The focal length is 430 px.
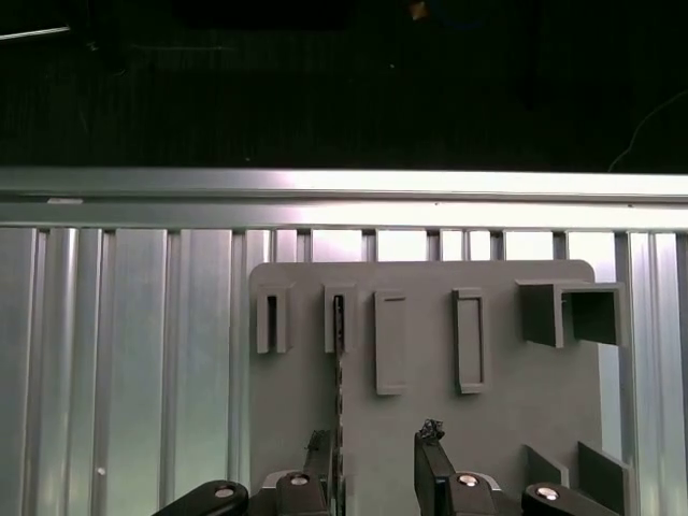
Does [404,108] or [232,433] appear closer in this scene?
[232,433]

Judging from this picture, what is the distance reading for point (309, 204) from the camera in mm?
259

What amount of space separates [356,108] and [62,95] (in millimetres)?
721

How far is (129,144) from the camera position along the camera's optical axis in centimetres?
103.3

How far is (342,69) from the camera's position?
1059 millimetres

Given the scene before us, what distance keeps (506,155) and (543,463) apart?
0.969 meters

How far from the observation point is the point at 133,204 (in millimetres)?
255

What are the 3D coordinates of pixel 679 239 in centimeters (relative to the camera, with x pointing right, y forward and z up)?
(21.3, 26.6, 1.6)

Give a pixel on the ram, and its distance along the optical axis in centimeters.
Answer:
[337,364], 22.6 centimeters

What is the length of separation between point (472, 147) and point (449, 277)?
90.2cm

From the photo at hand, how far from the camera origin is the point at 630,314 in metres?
0.261

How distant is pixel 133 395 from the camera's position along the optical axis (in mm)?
249

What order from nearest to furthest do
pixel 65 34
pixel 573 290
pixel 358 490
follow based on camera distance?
pixel 573 290 < pixel 358 490 < pixel 65 34

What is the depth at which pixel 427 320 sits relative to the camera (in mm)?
250

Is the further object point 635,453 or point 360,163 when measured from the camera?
point 360,163

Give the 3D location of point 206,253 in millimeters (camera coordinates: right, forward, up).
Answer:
(-81, 255, 6)

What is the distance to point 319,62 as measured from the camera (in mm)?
1057

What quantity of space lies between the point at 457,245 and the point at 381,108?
0.881 metres
